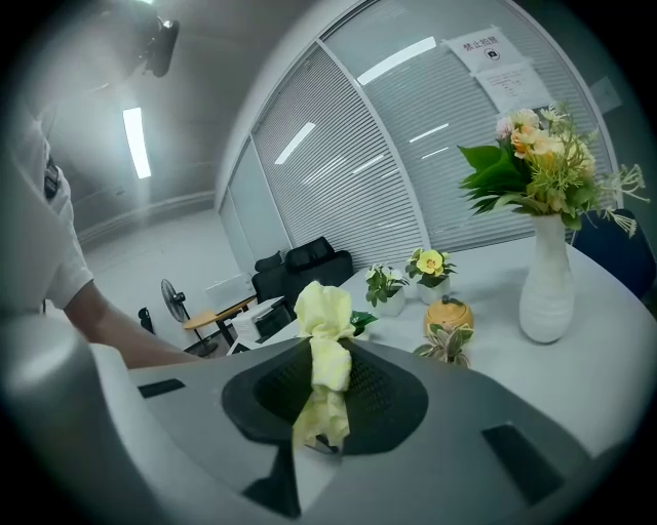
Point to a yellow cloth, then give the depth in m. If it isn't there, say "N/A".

(326, 308), 0.11 meters

